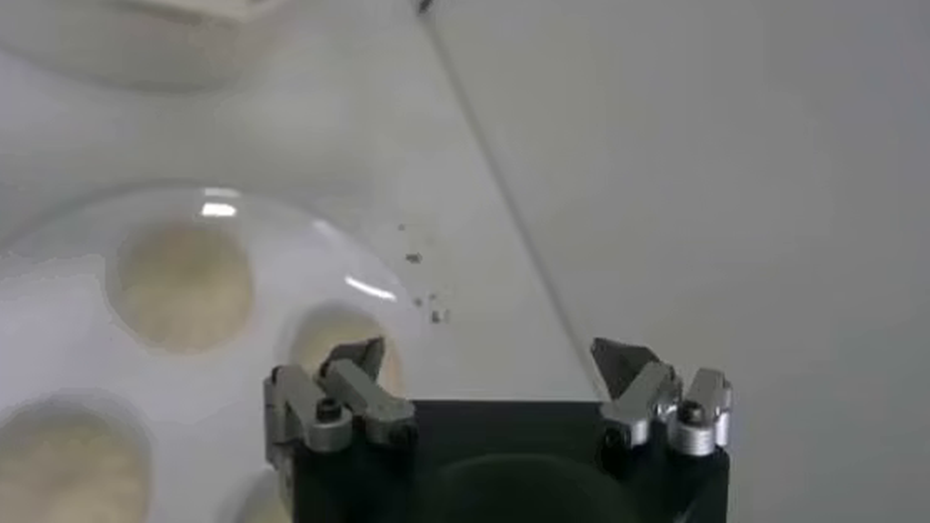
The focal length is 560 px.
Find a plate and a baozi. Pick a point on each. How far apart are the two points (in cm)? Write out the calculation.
Plate: pixel (24, 311), depth ≈ 29.0 cm
Baozi: pixel (177, 281), depth ≈ 35.0 cm
Gap in the image plane ≈ 5.1 cm
Depth gap = 35.0 - 29.0 = 6.0 cm
Total distance = √(gap in the image plane² + depth gap²) = √(5.1² + 6.0²) = 7.9 cm
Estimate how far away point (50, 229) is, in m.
0.332
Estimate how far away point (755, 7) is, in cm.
40.2
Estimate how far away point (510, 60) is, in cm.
57.0
